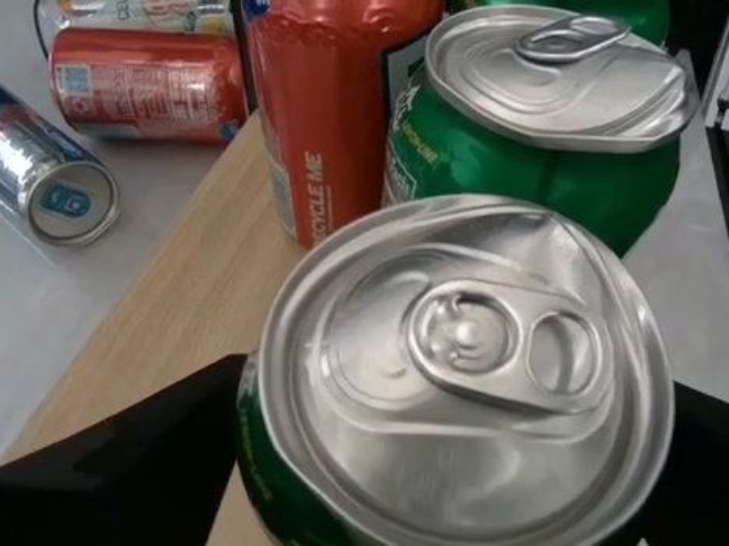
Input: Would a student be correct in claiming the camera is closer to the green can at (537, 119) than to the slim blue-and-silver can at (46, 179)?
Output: Yes
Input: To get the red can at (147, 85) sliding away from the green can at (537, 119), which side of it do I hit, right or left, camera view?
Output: Right
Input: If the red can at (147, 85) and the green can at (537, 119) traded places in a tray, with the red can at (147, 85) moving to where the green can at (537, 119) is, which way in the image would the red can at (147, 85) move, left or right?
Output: Right
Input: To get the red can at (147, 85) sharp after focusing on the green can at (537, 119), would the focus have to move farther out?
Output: Yes
